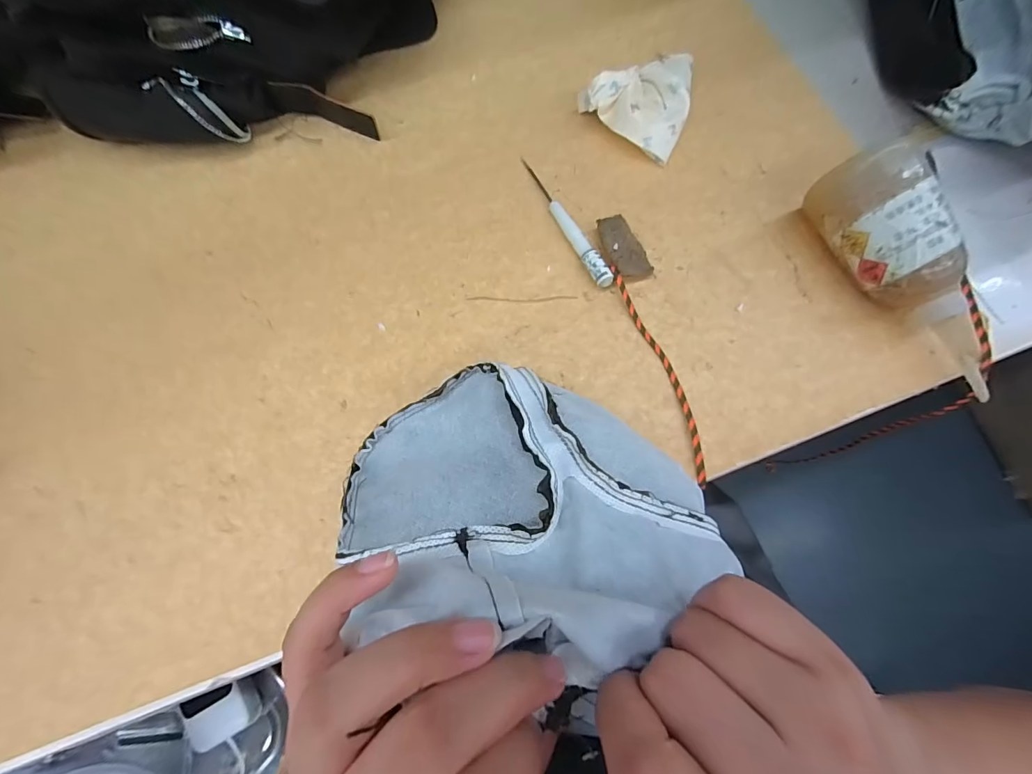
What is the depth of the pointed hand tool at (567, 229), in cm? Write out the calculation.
Opposite edges: (521, 159), (607, 288)
Actual size across the line of sight ≈ 11.8 cm
Size in the image = √((607 - 521)² + (288 - 159)²) = 155 px
Focal length ≈ 430 px
Distance from the camera = focal length × actual size / size in the image = 430 × 11.8 / 155 = 32.7 cm
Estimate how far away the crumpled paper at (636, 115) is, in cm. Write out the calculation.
Opposite edges: (578, 107), (690, 107)
Actual size across the line of sight ≈ 9.0 cm
Size in the image = 690 - 578 = 112 px
Distance from the camera = focal length × actual size / size in the image = 430 × 9.0 / 112 = 34.6 cm
